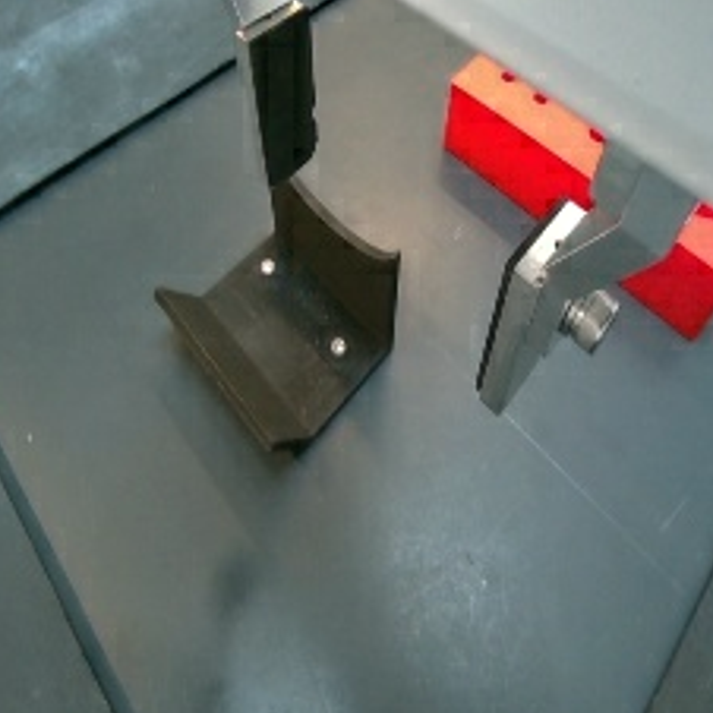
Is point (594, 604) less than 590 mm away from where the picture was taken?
yes

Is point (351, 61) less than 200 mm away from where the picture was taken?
no

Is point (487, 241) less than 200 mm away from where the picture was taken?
no

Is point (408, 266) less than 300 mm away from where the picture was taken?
no

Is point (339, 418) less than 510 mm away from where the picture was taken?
yes

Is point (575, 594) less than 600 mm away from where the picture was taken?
yes

